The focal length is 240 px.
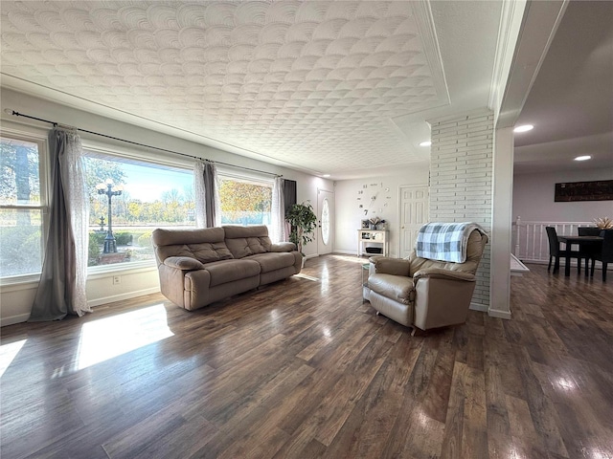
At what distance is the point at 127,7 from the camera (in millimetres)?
1531

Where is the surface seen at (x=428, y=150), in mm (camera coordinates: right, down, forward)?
(2274, -1471, 4547)

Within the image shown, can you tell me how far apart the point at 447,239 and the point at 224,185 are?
400cm

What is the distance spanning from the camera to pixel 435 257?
283cm

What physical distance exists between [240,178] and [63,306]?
3.33 metres

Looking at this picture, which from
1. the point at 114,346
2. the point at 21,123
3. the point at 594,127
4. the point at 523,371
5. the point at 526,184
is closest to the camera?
the point at 523,371

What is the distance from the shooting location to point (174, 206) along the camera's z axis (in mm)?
4109

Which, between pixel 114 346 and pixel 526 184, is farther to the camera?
pixel 526 184

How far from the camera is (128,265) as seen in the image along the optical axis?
356 cm

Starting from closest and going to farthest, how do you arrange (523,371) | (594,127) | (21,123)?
(523,371)
(21,123)
(594,127)

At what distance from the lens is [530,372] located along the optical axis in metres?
1.77

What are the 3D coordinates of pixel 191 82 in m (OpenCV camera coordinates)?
(-1.10, -1.40, 2.33)

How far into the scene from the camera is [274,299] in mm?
3439

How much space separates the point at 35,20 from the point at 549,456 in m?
3.87

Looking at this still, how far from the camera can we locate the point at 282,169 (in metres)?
6.02

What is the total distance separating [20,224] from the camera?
8.76 ft

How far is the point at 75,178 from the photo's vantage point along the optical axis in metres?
2.86

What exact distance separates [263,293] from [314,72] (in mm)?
2951

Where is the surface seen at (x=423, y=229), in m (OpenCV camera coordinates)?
(1.49, 0.01, 3.10)

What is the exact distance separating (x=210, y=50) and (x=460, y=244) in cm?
287

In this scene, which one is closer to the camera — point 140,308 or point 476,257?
point 476,257

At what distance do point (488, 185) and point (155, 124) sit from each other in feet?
14.4

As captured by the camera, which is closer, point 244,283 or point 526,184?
point 244,283
